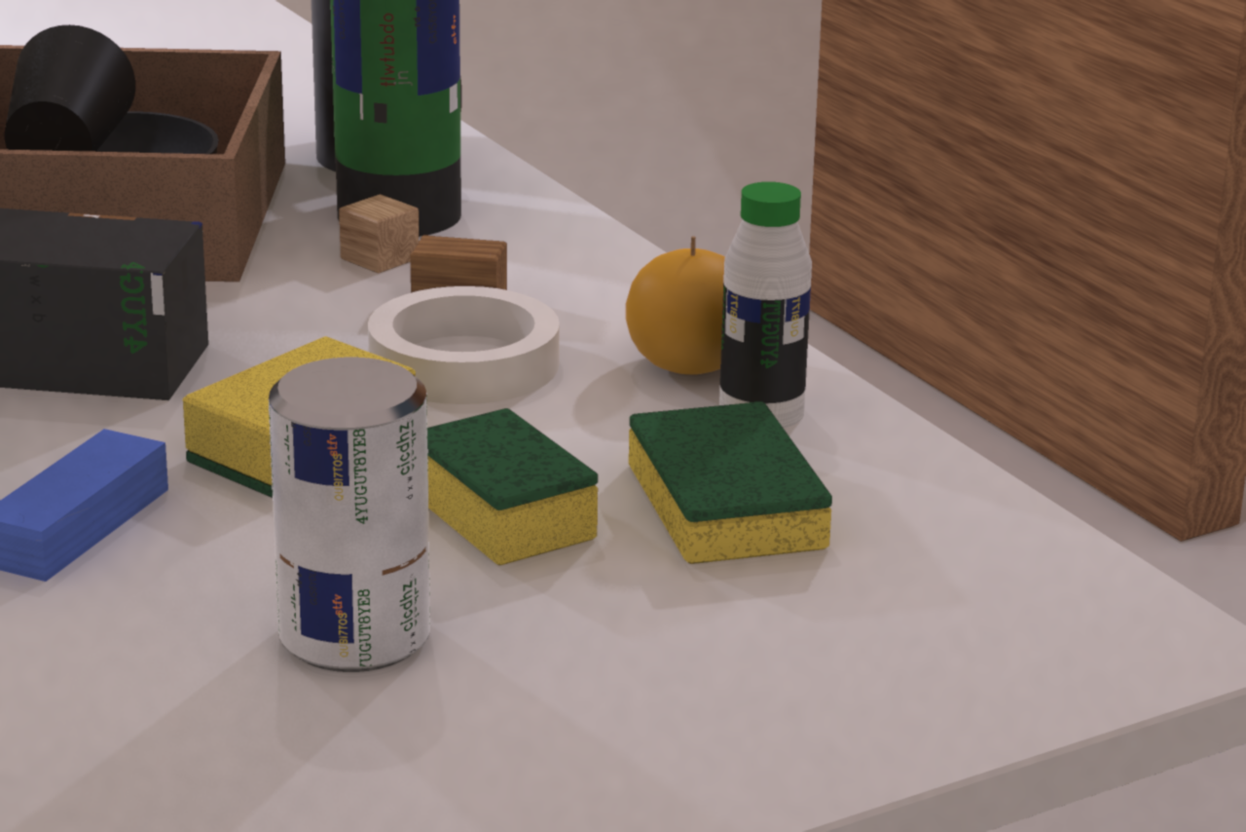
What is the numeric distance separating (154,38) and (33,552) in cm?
82.0

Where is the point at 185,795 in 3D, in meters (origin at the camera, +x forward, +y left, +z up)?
(1.057, 0.173, -0.150)

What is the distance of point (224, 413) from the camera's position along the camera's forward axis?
1.29 m

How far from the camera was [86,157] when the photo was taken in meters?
1.50

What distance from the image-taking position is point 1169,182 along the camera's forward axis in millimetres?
2510

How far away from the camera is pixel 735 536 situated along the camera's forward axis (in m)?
1.24

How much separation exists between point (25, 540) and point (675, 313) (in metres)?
0.37

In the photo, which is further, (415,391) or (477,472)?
(477,472)

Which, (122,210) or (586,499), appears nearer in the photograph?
(586,499)

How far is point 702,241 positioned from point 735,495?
6.845 feet

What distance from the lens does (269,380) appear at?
132.7cm

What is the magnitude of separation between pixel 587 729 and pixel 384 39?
576 mm

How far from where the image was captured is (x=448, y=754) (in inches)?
42.81

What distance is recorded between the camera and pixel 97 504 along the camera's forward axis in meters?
1.24

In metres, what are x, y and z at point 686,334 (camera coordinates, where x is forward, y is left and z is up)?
(1.393, -0.033, 0.042)

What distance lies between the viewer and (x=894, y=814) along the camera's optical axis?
106.2 cm

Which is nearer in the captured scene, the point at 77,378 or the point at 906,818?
the point at 906,818
